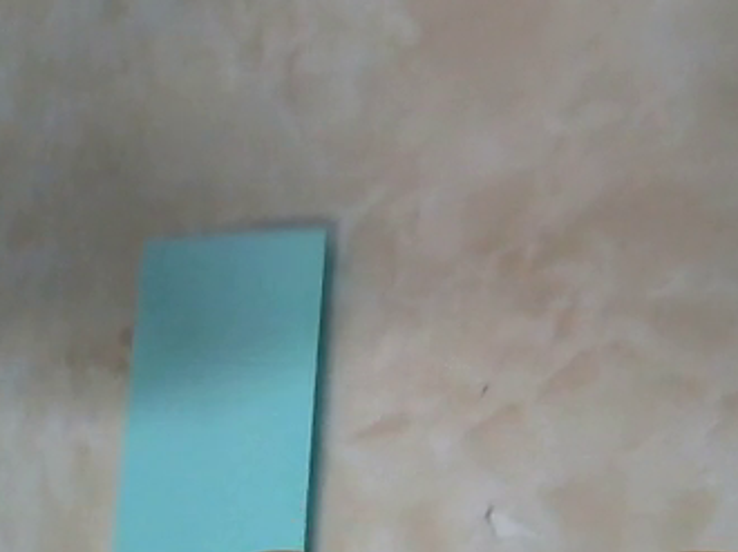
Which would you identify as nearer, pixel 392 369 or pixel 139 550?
pixel 392 369

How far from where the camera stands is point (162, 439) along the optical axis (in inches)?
12.50

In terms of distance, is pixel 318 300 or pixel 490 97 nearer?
pixel 490 97

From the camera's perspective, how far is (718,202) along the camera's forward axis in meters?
0.193

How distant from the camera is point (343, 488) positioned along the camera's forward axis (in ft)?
0.847

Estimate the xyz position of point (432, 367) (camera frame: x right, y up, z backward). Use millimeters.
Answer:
(18, -25, -242)

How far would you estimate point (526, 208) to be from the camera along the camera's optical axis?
0.228 metres

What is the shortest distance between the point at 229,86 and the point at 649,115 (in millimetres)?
165

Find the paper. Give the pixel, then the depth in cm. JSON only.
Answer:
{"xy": [226, 401], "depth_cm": 29.7}

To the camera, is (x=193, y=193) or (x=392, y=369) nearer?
(x=392, y=369)

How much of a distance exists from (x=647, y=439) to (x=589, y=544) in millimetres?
29

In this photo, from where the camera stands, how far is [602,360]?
20.7 centimetres

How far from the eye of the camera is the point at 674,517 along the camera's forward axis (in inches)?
7.48

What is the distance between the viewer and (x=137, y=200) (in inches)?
13.74

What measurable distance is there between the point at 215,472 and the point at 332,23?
15.1 centimetres

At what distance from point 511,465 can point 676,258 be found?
67 mm

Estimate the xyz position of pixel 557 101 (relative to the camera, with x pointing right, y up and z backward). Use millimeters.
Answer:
(49, 46, -226)

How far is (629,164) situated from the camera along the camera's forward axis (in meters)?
0.209
